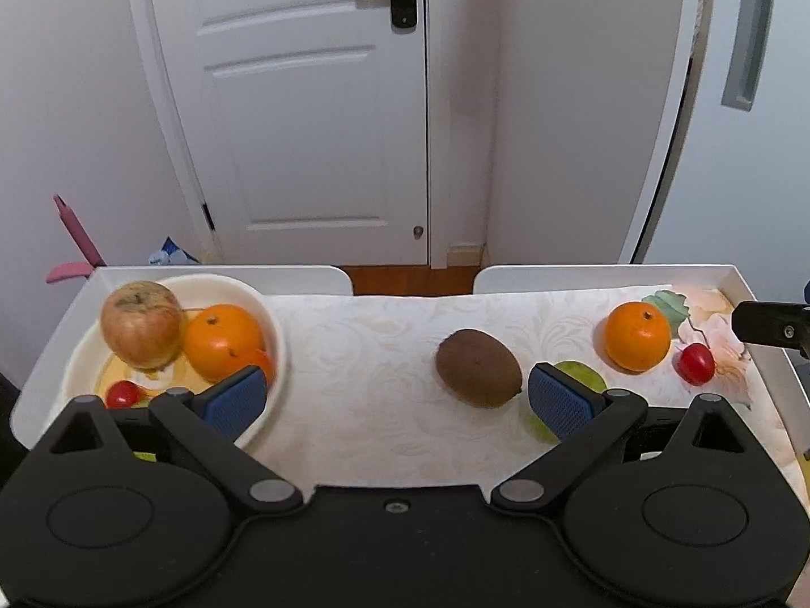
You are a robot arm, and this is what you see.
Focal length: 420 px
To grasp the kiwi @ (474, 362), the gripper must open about 6cm.
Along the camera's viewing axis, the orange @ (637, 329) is 28cm out.
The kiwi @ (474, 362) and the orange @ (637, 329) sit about 13cm from each other.
